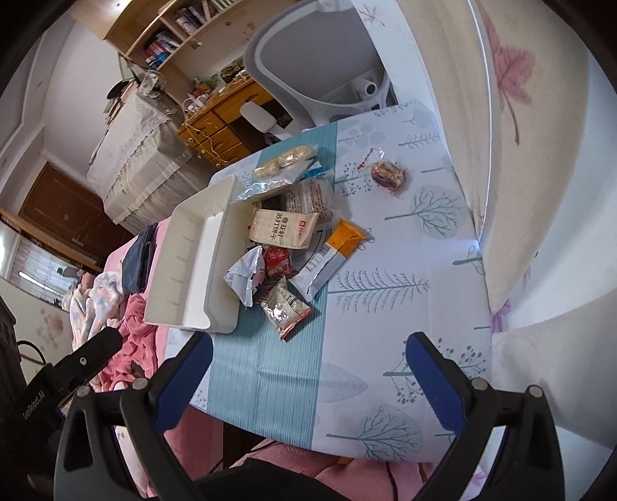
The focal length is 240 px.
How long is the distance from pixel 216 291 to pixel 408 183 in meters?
0.366

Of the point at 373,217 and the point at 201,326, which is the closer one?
the point at 373,217

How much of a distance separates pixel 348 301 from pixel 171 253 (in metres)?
0.461

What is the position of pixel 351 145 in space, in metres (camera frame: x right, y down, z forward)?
(0.088, -0.251, 0.445)

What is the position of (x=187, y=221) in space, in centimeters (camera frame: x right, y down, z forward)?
(-33.6, -12.0, 58.3)

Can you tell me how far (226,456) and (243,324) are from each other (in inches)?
32.56

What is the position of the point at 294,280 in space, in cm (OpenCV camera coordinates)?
(-2.5, 2.4, 37.1)

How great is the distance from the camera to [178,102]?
3.843 ft

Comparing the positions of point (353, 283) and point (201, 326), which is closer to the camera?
point (353, 283)

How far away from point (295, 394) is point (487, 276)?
0.311 m

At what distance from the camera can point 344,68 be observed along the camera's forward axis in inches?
19.68

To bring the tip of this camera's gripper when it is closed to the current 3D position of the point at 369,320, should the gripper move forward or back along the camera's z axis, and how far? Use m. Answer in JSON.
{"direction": "forward", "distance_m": 0.174}

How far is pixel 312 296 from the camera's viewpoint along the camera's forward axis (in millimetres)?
350

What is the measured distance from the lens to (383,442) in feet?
0.748

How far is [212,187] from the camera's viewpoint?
48.9cm

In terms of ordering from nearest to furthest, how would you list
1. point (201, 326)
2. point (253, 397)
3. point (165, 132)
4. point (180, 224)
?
point (253, 397) → point (201, 326) → point (180, 224) → point (165, 132)

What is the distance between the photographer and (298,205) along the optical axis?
1.257ft

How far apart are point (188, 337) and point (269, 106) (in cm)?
166.6

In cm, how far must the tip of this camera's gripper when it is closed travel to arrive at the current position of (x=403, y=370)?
19.7

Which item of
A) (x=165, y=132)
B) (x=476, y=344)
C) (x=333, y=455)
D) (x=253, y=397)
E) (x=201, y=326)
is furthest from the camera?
(x=165, y=132)

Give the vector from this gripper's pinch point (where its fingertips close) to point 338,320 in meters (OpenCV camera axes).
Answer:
(0.039, 0.042, 0.196)

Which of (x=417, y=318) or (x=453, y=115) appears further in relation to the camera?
(x=417, y=318)

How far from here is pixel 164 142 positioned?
4.016 ft

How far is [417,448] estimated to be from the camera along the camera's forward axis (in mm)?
204

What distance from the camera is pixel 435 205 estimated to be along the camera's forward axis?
31.4 centimetres

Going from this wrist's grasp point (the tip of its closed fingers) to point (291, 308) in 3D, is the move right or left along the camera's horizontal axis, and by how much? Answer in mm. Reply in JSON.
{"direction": "left", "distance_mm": 28}

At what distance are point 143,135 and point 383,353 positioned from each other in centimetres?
187.9
